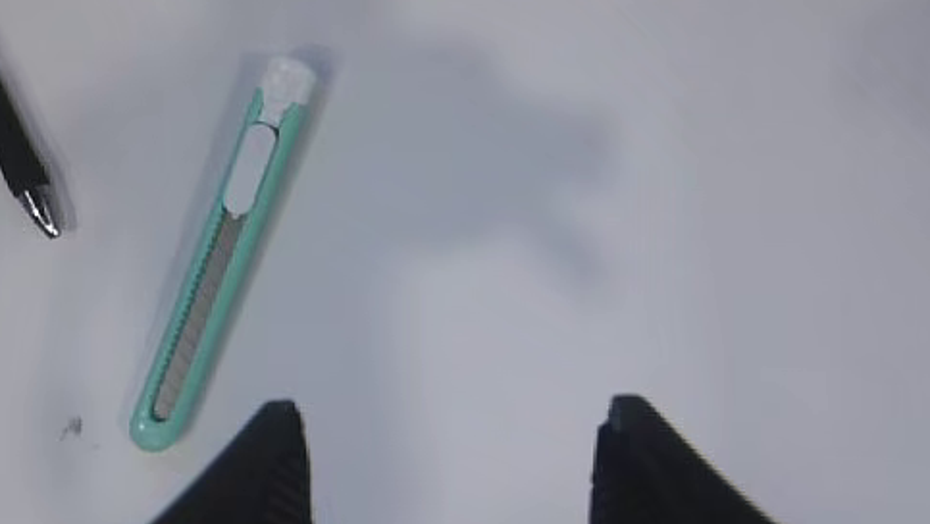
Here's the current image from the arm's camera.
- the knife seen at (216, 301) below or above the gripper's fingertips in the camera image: above
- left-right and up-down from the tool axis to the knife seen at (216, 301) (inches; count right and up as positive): (-2.7, -2.7)
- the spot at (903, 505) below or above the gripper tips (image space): below
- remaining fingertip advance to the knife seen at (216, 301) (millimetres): 157
